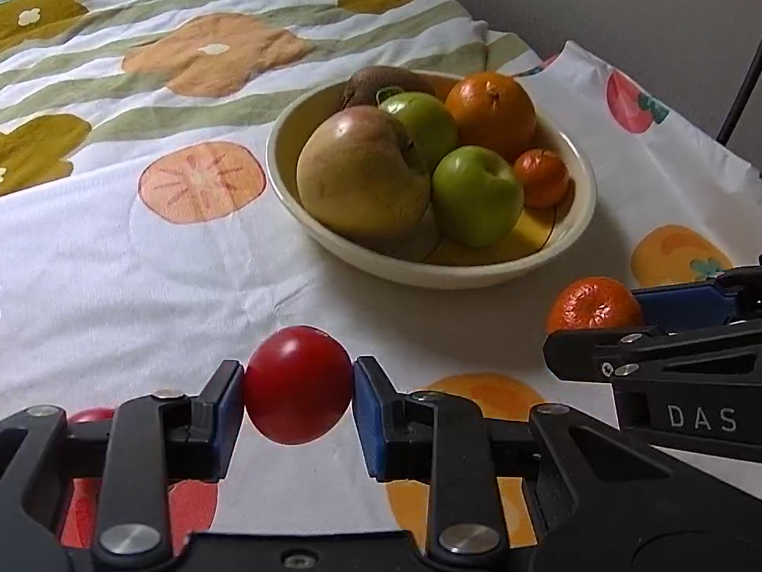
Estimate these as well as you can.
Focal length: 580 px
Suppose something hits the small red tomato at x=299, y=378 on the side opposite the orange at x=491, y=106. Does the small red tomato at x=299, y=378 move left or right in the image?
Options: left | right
right
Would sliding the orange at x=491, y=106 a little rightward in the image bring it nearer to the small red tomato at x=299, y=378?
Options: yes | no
no
